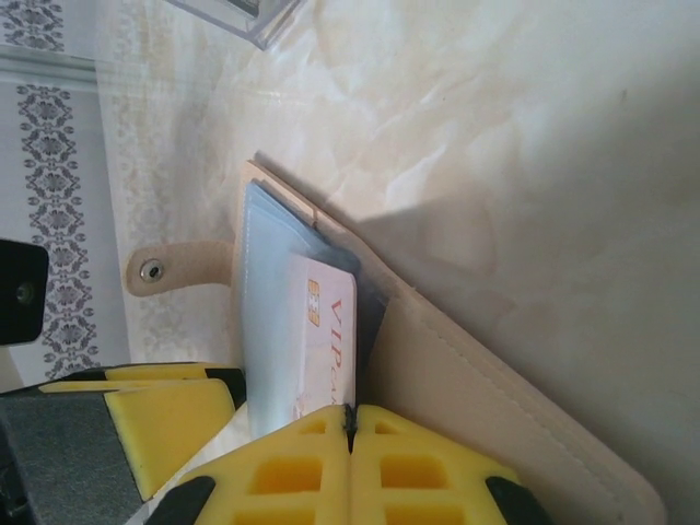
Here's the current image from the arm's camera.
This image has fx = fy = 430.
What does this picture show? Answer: A gripper with yellow fingers is close to an open beige card holder with bluish plastic sleeves and a pale VIP card, lying on a marble-patterned surface.
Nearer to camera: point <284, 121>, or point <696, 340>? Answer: point <696, 340>
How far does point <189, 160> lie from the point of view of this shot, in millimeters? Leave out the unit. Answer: 252
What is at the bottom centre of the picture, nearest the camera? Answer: It is a pair of yellow gripper fingers with openings in them.
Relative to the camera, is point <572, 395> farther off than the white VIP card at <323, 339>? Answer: nope
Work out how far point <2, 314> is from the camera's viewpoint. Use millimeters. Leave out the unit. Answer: 165
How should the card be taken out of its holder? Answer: Grip it lightly by its edges and slide it out without bending it or tearing the plastic sleeves.
